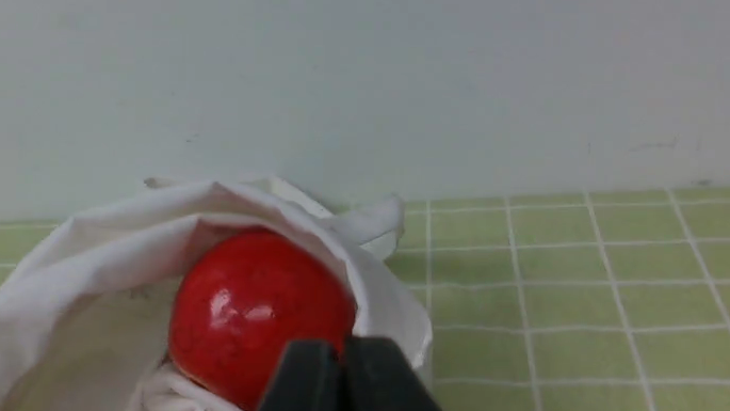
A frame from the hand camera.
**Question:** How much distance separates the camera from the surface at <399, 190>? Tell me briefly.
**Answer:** Its depth is about 65.4 centimetres.

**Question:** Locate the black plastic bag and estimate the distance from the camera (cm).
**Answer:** I don't see any black plastic bag in this image.

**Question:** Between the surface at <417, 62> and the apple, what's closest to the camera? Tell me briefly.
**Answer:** The apple.

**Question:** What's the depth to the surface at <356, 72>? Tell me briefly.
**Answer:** Maybe 60.7 centimetres.

